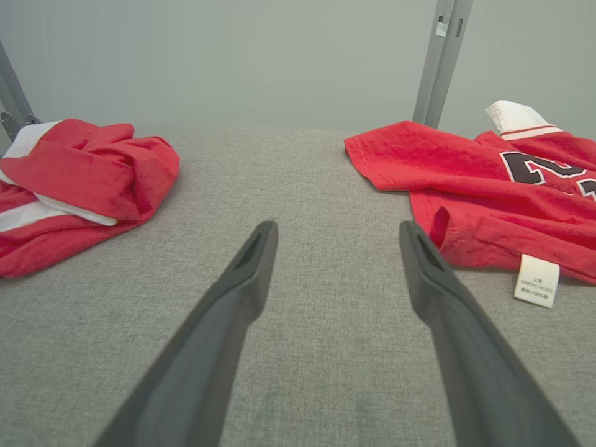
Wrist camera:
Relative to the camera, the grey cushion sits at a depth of 18 centimetres.
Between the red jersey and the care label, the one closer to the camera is the care label.
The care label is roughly 3 centimetres across.
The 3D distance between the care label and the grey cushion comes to 16 centimetres.
